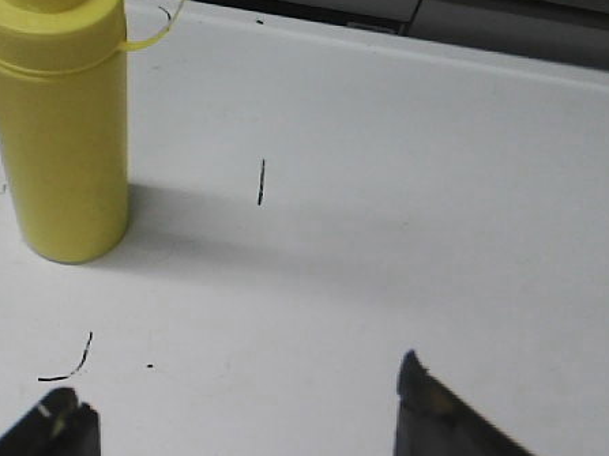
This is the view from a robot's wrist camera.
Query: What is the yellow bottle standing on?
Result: a white surface
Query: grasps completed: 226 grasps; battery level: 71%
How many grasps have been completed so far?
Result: 226 grasps
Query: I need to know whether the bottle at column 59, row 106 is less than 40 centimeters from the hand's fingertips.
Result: Yes.
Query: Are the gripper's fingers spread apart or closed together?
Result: open
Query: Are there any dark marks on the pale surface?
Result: yes
